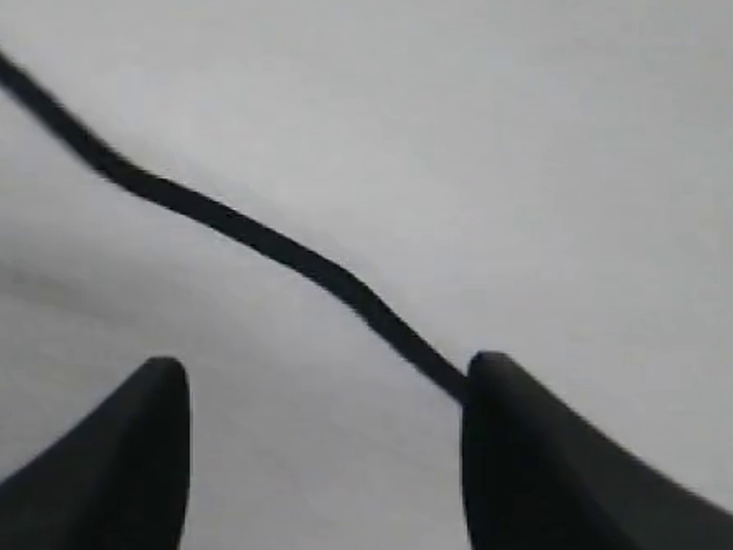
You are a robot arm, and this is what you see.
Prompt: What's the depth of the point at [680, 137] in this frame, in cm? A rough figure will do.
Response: 26 centimetres

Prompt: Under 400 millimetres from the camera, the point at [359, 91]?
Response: Yes

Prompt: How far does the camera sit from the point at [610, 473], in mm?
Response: 87 millimetres

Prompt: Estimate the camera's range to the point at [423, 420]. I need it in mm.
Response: 239 millimetres

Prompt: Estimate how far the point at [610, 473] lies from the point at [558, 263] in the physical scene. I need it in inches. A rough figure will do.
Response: 7 inches

